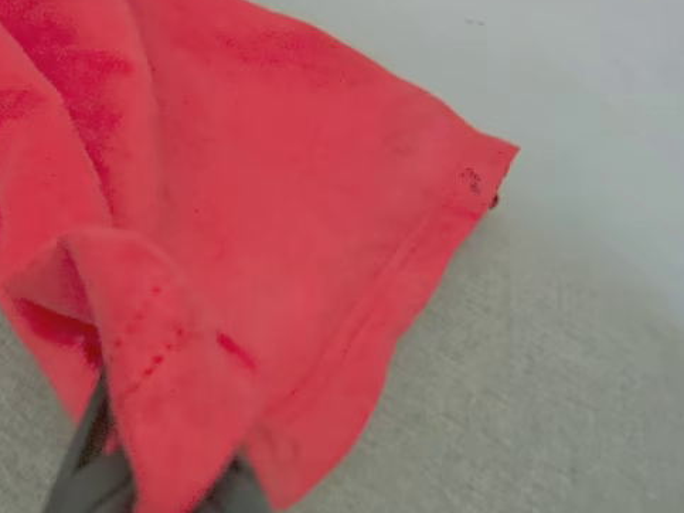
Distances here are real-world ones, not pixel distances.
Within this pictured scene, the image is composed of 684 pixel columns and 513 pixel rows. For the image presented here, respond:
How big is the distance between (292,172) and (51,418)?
4.91 inches

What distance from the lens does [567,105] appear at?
1.475 ft

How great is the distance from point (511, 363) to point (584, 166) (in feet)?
0.775

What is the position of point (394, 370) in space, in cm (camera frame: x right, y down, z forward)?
(1.6, 3.7, 23.6)

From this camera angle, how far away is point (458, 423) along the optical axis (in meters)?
0.236

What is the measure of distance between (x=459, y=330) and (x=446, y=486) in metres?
0.061

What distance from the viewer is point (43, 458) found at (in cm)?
16.1

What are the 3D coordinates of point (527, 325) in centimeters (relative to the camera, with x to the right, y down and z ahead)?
(6.6, 2.6, 28.3)

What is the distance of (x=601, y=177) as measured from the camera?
18.47 inches

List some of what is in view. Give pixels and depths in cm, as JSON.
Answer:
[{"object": "red hem", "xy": [404, 274], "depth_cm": 25.3}]

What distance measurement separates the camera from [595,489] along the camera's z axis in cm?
24.8

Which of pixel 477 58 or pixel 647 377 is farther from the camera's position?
pixel 477 58

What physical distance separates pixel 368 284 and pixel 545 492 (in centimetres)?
8.6

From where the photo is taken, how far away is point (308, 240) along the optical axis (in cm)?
23.5

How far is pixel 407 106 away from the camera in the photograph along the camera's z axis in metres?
0.292

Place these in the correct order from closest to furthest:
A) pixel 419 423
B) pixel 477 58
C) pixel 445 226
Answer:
1. pixel 419 423
2. pixel 445 226
3. pixel 477 58

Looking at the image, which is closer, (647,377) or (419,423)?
(419,423)

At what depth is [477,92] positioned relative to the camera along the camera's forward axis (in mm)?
460
